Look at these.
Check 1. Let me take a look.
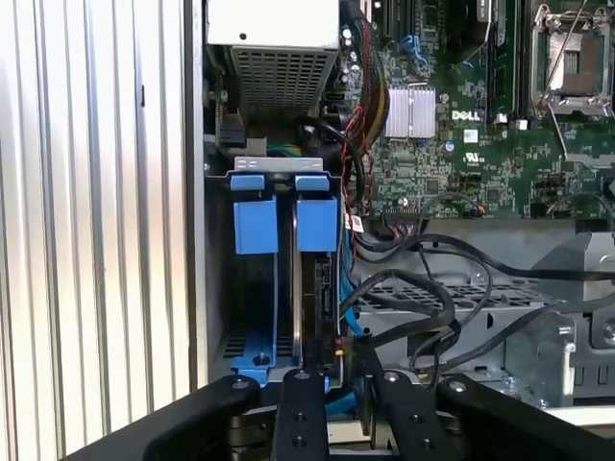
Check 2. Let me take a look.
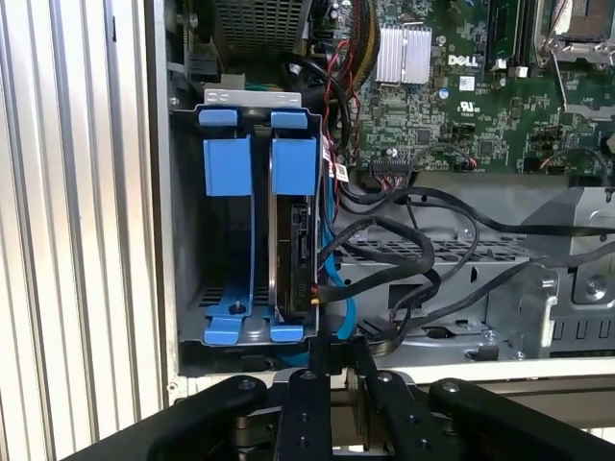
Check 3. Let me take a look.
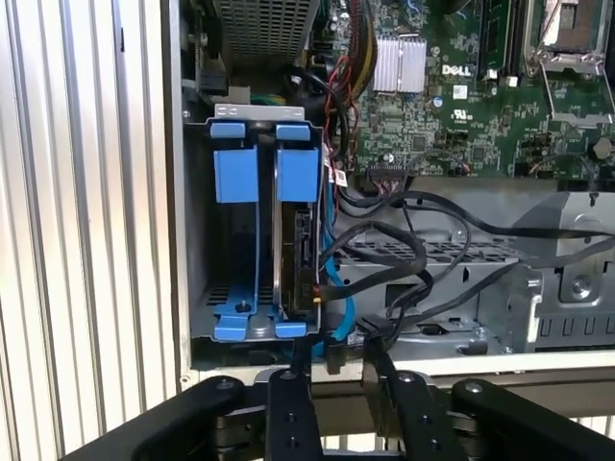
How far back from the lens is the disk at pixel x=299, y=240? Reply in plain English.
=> About 20.4cm.
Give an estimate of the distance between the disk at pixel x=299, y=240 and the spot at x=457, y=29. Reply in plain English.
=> Estimated: 25.5cm.
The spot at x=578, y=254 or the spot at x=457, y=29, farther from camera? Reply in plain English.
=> The spot at x=457, y=29 is the farther one.
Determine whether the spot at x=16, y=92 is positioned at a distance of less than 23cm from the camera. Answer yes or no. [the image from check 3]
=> No.
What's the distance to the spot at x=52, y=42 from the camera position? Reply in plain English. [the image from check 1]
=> Roughly 31.4cm.
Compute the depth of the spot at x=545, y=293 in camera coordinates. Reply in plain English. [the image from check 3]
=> 28.8cm, roughly.
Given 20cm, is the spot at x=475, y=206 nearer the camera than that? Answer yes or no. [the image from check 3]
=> No.
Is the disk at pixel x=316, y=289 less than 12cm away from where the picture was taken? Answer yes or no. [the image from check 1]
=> No.
